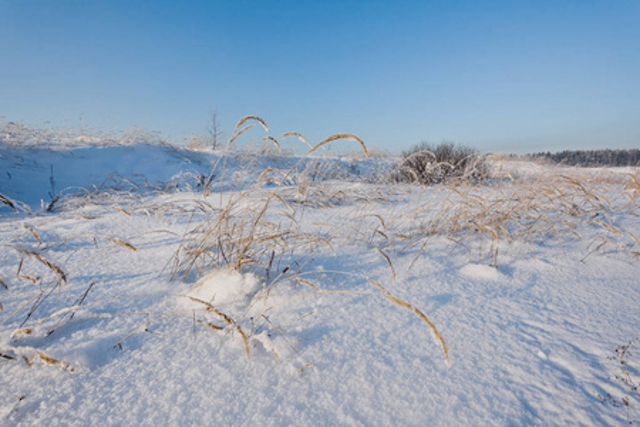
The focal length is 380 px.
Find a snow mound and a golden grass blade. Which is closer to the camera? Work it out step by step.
Snow mound: at (224, 289), depth ≈ 106.3 cm
Golden grass blade: at (424, 320), depth ≈ 66.2 cm
Compare the depths: 66.2 < 106.3
Closer to the camera: golden grass blade
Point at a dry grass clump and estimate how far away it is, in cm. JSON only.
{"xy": [269, 239], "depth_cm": 130.6}
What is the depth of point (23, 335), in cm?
83.2
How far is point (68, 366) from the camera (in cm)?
77.1
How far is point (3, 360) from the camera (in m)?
0.77
